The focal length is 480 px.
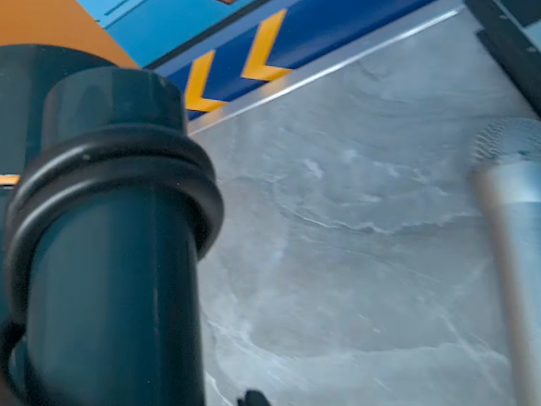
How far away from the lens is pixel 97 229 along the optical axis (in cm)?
7.9

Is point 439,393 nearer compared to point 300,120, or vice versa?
point 439,393

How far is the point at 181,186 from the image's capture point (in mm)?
87

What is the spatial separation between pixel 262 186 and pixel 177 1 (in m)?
0.190

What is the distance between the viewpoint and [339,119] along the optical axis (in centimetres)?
46.2

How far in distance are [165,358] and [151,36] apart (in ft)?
1.534

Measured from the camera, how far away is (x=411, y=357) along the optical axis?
35.0 cm

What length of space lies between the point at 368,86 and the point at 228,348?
0.244 m

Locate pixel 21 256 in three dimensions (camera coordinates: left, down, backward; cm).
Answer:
(4.5, 1.0, -8.1)

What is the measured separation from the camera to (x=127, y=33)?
48.4cm

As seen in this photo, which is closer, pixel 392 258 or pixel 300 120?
pixel 392 258

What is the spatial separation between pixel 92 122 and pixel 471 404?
30.0cm

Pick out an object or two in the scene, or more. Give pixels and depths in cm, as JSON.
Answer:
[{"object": "dark teal hair dryer", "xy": [108, 290], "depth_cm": 7.7}]

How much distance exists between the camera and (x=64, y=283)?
0.251ft

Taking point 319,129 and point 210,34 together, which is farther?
point 210,34

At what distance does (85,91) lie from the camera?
88 millimetres

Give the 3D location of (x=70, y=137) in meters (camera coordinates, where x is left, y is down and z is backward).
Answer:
(0.038, -0.011, -0.085)

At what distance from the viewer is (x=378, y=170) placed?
0.421 metres
